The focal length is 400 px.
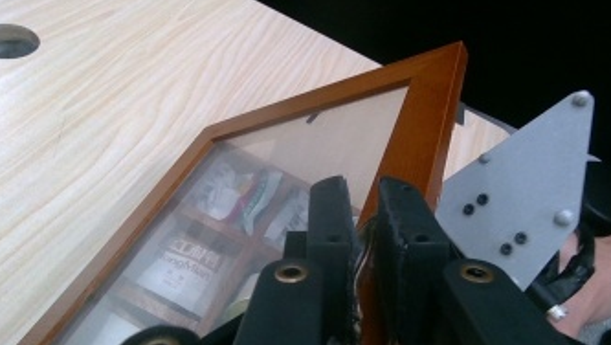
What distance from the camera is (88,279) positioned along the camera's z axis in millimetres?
232

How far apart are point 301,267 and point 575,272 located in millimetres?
146

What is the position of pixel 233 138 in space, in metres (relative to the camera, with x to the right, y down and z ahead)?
(-0.051, -0.024, 0.288)

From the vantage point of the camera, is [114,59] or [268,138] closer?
[268,138]

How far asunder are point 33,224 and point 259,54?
29.2 centimetres

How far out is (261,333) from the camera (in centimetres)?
5.9

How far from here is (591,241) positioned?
168 mm

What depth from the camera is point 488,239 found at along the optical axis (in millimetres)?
157

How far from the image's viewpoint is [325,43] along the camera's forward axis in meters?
0.527

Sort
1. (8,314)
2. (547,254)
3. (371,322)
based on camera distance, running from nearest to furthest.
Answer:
(371,322) → (547,254) → (8,314)

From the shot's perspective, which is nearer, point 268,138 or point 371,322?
point 371,322

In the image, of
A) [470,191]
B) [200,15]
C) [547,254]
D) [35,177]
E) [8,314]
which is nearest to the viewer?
[547,254]

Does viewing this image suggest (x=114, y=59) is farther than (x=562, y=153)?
Yes

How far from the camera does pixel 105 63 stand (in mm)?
398

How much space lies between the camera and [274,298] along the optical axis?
0.217 feet

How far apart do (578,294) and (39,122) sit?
40.6 centimetres

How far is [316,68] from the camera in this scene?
488 millimetres

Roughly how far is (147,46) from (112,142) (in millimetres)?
135

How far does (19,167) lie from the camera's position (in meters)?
0.309

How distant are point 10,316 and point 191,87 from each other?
0.247 m

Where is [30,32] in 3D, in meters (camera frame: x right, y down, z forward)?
(-0.264, -0.135, 0.397)

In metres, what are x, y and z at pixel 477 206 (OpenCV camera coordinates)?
(0.073, 0.014, 0.164)

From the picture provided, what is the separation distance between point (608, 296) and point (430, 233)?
21.9 cm
